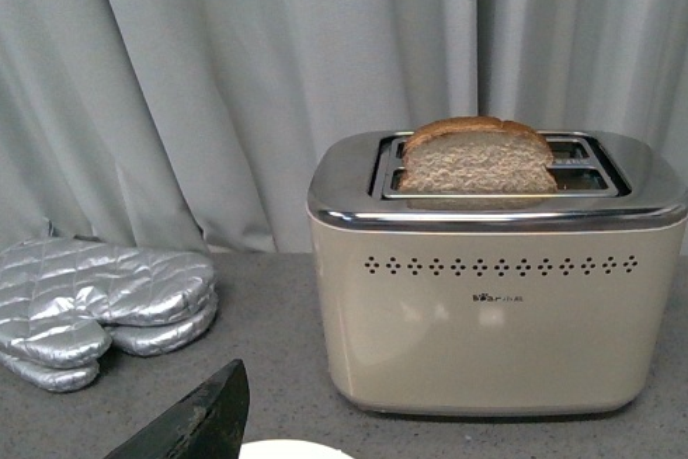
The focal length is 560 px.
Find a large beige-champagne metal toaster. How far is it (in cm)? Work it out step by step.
Position in the image: (497, 313)
Endpoints: (316, 274), (674, 274)
Apparent span = 674 - 316 = 358 px
Physical span: about 23.7 cm
Distance from the camera = focal length * physical span / apparent span = 560 * 23.7 / 358 = 37.1 cm
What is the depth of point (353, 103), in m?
0.55
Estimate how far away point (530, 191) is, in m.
0.35
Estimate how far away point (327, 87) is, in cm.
53.6
